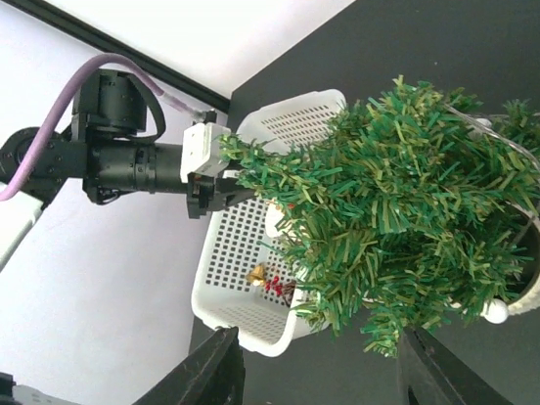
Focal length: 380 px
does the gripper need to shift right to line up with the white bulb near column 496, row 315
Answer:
Yes.
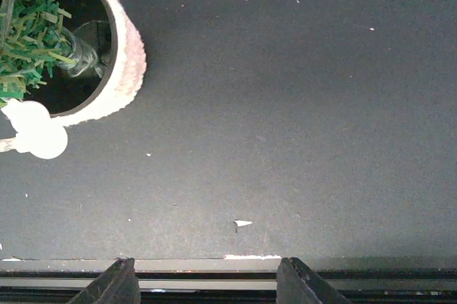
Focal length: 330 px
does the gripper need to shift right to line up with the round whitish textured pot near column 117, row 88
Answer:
No.
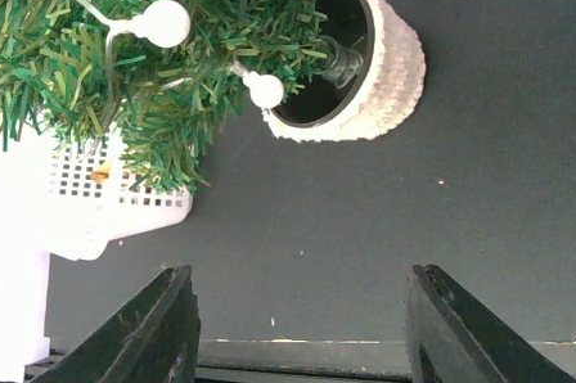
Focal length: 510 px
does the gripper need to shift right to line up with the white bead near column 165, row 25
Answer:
No.
